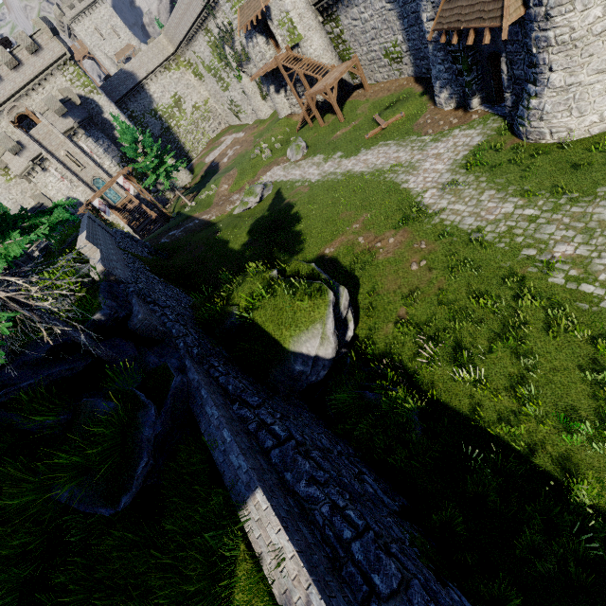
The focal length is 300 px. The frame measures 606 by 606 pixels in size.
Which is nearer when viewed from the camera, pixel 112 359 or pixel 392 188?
pixel 112 359

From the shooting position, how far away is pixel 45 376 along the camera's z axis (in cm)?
630

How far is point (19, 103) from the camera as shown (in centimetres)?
3744

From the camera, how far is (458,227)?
1252 centimetres

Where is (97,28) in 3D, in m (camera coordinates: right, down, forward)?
(-47.07, -62.65, 69.25)

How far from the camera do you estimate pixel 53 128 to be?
3703cm

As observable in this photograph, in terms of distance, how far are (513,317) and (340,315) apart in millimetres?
5231

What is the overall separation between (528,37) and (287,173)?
19.2m

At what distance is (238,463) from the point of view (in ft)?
17.4

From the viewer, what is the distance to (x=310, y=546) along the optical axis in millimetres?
4371

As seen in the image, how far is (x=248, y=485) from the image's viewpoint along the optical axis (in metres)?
4.95

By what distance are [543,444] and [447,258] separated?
695 cm

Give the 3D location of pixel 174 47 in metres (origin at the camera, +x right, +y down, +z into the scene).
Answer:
(-20.88, -41.53, 49.31)

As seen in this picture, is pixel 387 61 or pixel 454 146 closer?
pixel 454 146

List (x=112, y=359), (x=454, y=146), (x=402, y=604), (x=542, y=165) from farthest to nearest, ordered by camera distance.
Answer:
(x=454, y=146)
(x=542, y=165)
(x=112, y=359)
(x=402, y=604)

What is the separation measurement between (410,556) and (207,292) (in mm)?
16481

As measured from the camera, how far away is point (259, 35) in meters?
31.6

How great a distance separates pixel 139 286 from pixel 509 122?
60.7 feet

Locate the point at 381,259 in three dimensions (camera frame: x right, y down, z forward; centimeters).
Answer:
(358, -198, 1390)

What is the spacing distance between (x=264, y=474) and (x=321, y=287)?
230 inches

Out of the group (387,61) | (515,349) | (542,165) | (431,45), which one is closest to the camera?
(515,349)

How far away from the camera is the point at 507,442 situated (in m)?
7.43

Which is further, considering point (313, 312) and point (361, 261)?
point (361, 261)
